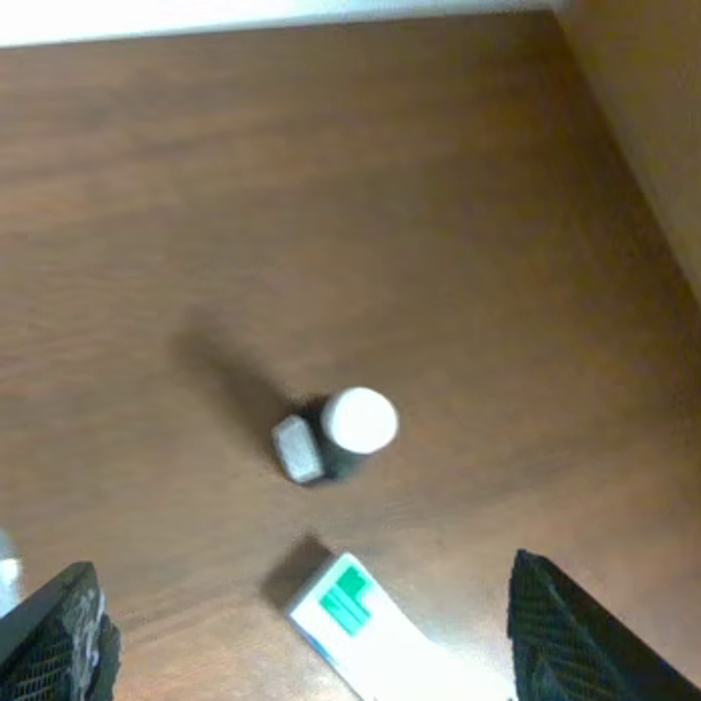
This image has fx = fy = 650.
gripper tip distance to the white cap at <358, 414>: 10 inches
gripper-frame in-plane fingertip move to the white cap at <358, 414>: right by 2 inches, down by 4 inches
